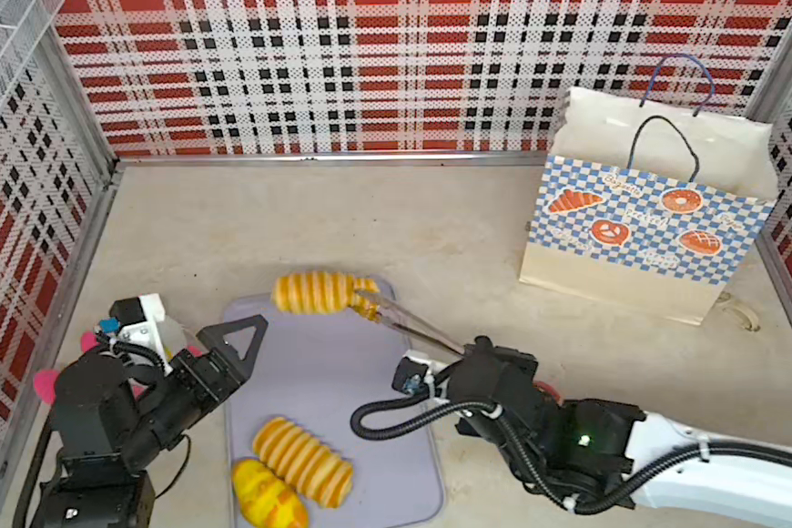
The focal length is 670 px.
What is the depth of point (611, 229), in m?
0.920
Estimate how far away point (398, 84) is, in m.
1.172
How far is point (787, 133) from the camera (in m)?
1.133
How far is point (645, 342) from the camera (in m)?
0.982
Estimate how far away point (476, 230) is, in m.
1.137
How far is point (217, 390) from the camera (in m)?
0.649
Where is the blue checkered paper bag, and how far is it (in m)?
(649, 201), 0.865 m
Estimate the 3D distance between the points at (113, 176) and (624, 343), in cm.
94.6
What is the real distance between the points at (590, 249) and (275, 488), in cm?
53.3
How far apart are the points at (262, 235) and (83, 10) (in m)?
0.447
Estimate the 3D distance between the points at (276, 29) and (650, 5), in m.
0.590
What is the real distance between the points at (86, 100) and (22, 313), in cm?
38.0
